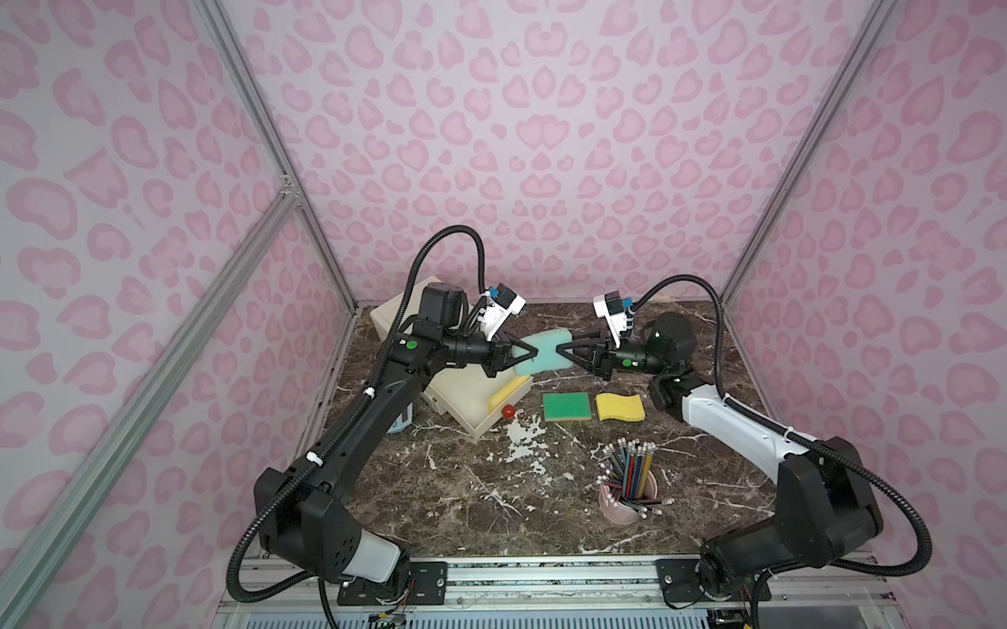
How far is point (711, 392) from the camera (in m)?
0.609
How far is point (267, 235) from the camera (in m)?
0.822
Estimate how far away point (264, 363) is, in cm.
87.8
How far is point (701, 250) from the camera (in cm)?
114.0
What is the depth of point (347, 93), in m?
0.826
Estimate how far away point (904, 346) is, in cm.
71.6
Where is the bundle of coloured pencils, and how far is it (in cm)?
(625, 466), 77.7 cm
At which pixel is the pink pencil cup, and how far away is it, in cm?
(615, 513), 82.5 cm
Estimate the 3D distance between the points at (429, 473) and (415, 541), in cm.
14.1
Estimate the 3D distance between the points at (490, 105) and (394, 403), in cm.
69.0
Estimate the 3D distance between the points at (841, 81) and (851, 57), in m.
0.038
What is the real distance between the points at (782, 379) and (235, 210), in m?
1.342
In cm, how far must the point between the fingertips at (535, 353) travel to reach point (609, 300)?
16.3
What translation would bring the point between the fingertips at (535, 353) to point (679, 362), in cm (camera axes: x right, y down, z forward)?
23.5, 1.2, -7.1
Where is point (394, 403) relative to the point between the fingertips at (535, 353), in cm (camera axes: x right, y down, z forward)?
-19.1, 5.5, -21.0
